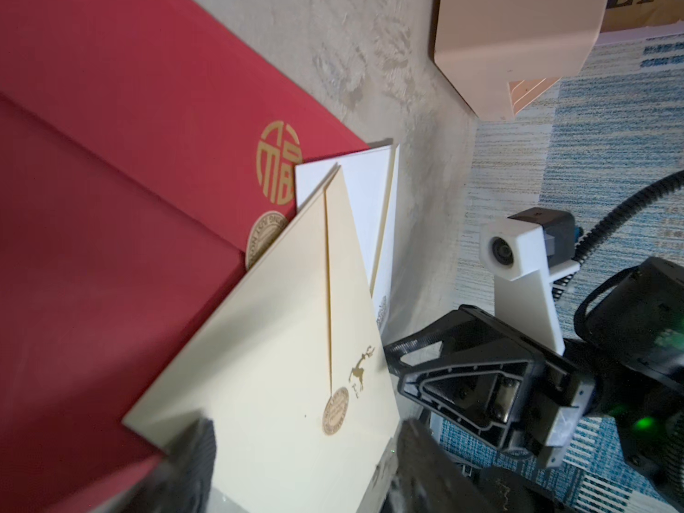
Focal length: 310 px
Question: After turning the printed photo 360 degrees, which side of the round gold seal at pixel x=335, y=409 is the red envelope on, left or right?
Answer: Left

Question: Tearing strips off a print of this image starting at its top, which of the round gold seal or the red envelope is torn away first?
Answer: The red envelope

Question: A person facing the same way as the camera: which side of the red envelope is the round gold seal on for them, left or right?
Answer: Right

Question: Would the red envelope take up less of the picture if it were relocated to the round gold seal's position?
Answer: Yes

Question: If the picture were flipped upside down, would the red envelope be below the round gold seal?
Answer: Yes

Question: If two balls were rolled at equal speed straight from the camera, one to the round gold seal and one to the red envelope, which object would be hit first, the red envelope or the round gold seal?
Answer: The red envelope

